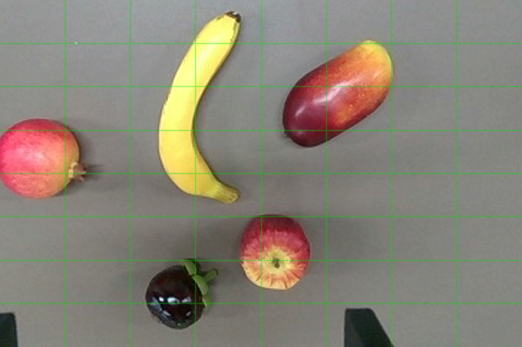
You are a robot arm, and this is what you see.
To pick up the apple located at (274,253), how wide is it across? Around 66 millimeters across.
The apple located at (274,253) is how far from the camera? I'd estimate 516 millimeters.
